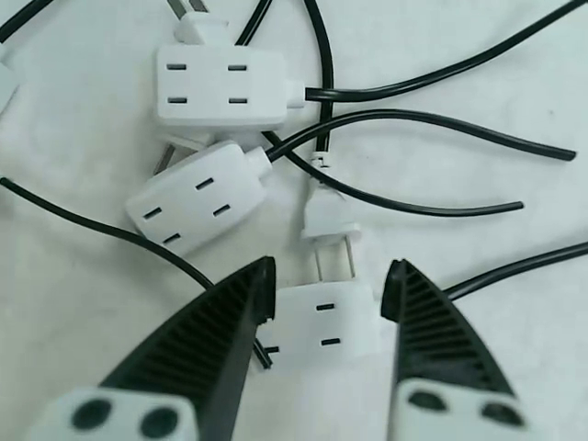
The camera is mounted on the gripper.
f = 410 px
The spot at pixel (229, 107) is how far from the camera in centimeters? -> About 15.3 cm.
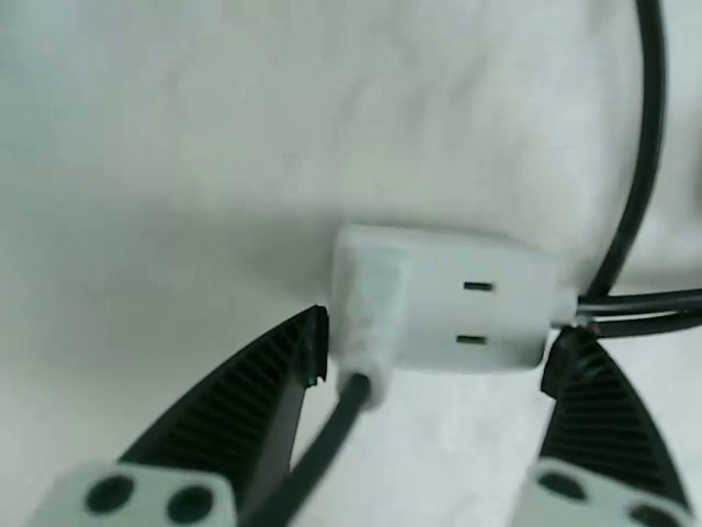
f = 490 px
The spot at pixel (451, 87) is how far from the camera in centimeters? -> About 10.7 cm.
